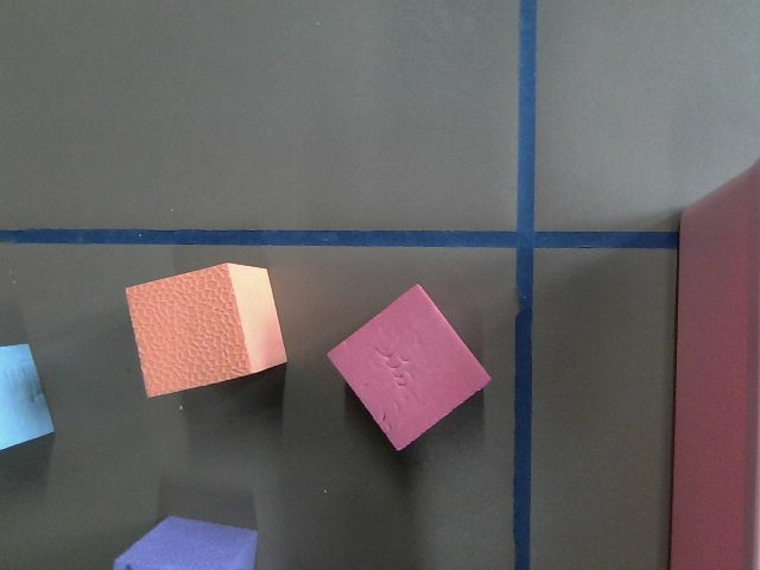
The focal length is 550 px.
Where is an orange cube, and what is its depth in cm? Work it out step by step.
Location: (204, 323)
Edges: (136, 341), (275, 311)
Apparent span = √((275 - 136)² + (341 - 311)²) = 142 px
True span ≈ 8.0 cm
Depth = focal length · true span / apparent span = 550 · 8.0 / 142 = 31.0 cm
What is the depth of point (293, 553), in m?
0.342
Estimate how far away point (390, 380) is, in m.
0.279
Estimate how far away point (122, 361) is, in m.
0.358
